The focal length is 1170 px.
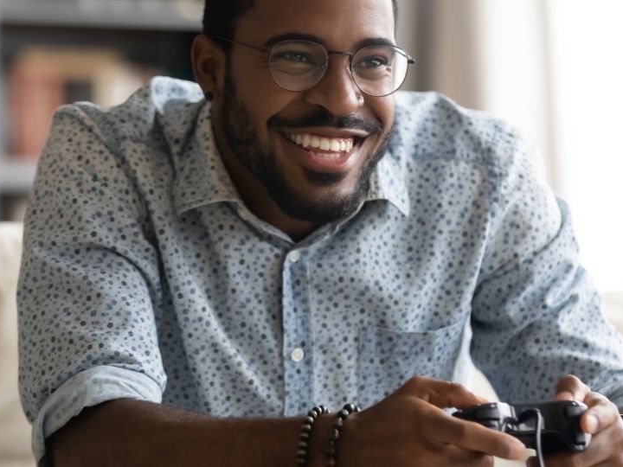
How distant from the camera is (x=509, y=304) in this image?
1.47 metres

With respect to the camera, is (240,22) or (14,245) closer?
(240,22)

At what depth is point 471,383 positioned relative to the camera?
1.74 metres

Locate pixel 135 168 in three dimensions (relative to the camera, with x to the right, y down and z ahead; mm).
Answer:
(-212, -79, 1413)

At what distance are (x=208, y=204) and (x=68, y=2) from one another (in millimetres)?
2573

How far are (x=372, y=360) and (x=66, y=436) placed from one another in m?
0.44

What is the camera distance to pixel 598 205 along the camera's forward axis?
3.00m

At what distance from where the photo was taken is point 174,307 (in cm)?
142

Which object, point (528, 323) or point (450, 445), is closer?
point (450, 445)

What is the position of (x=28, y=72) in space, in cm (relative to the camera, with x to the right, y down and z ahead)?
(-92, -52, 381)

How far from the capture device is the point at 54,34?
3.96 meters

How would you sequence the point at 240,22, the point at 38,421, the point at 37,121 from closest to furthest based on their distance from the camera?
the point at 38,421, the point at 240,22, the point at 37,121

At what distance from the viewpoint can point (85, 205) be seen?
53.0 inches

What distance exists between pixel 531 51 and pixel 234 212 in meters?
2.04

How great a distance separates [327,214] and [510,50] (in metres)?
2.05

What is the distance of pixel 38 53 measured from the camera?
384 cm

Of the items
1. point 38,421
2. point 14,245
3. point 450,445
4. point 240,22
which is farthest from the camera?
point 14,245

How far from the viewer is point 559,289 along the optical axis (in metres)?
1.47

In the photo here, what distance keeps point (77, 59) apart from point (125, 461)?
2.90m

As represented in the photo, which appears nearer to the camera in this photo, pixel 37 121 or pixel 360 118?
pixel 360 118

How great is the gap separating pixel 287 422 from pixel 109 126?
21.3 inches

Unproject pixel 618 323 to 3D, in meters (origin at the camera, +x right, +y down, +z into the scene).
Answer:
(0.48, 0.14, 1.80)

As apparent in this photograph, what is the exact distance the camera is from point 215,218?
1.44 metres
